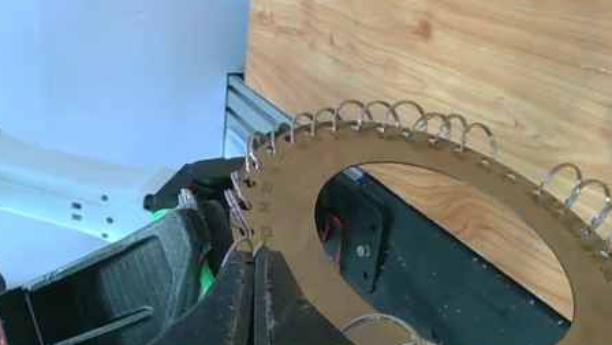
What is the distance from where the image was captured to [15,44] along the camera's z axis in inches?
25.23

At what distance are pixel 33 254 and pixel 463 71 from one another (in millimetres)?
609

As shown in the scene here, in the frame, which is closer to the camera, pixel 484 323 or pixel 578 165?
pixel 578 165

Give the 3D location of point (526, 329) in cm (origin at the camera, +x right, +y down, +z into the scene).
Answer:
(11.5, 8.3, 31.6)

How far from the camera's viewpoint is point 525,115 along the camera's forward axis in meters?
0.313

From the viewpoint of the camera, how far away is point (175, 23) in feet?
2.307

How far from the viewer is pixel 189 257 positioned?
16.0cm

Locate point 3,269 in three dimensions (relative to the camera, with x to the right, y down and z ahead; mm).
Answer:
(-391, 125, 724)

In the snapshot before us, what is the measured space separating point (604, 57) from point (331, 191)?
0.833 feet

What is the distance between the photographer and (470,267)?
1.161ft

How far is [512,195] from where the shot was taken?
22.3cm

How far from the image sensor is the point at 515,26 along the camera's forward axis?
0.315 m

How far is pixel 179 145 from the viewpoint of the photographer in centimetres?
76.4

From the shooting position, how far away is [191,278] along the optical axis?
0.163m

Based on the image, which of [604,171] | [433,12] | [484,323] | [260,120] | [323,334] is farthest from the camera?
[260,120]

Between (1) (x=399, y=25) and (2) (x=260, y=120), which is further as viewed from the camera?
(2) (x=260, y=120)

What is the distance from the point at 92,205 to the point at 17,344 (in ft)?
0.871

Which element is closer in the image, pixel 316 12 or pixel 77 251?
pixel 316 12

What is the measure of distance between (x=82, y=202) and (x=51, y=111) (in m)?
0.291

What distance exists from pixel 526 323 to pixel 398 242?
0.121 m

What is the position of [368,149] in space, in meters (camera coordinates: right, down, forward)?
(0.022, -0.008, 0.214)

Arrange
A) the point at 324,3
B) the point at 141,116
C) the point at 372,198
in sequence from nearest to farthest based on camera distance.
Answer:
the point at 372,198
the point at 324,3
the point at 141,116

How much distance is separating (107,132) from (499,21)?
530mm
